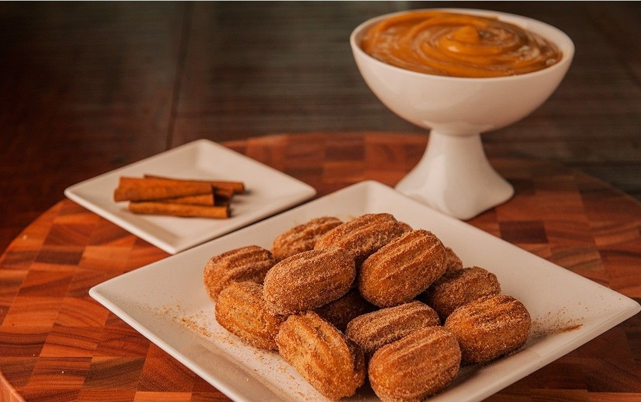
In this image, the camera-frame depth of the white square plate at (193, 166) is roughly 0.933 m.
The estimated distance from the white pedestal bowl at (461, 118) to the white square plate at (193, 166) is 0.210 m.
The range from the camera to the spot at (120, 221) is 0.830 m.
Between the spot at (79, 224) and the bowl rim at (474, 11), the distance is 0.308 m.
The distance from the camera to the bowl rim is 0.903 m.
